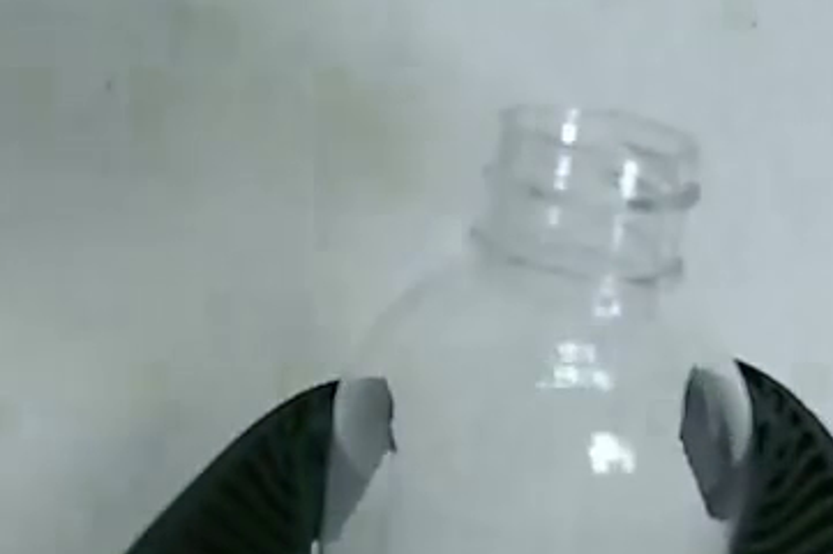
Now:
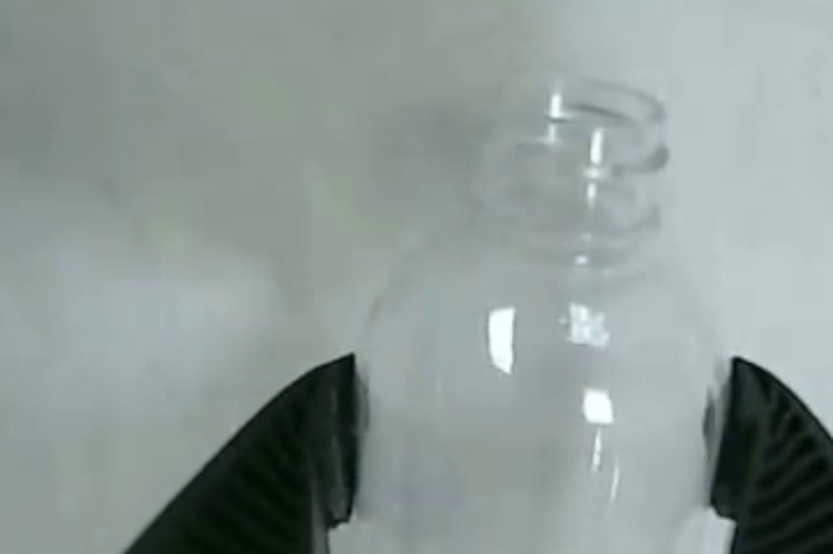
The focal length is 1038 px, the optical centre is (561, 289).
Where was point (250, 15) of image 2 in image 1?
[229, 235]
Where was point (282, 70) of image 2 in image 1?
[260, 273]
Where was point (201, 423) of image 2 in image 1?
out of view
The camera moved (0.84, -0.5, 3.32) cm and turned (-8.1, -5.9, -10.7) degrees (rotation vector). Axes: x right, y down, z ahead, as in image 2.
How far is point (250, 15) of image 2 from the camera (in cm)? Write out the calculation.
Match in image 1: (229, 235)
Lens distortion: small
With the camera's turn undone = (229, 235) rotated by (8.1, 5.9, 10.7) degrees = (366, 39)
Parallax in x = 366 − 250 = 116 px
Pixels from centre = 366 − 561 = -195 px
Depth = (focal length × move right − pixels from centre × move ahead) / parallax = (1038 × 0.84 − (-195) × 3.32) / 116 = (871.92 − (-647.4)) / 116 = 1519.32 / 116 = 13.1 cm
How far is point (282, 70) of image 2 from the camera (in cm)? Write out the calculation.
Match in image 1: (260, 273)
Lens distortion: small
With the camera's turn undone = (260, 273) rotated by (8.1, 5.9, 10.7) degrees = (390, 82)
Parallax in x = 390 − 282 = 108 px
Pixels from centre = 390 − 561 = -171 px
Depth = (focal length × move right − pixels from centre × move ahead) / parallax = (1038 × 0.84 − (-171) × 3.32) / 108 = (871.92 − (-567.72)) / 108 = 1439.64 / 108 = 13.3 cm
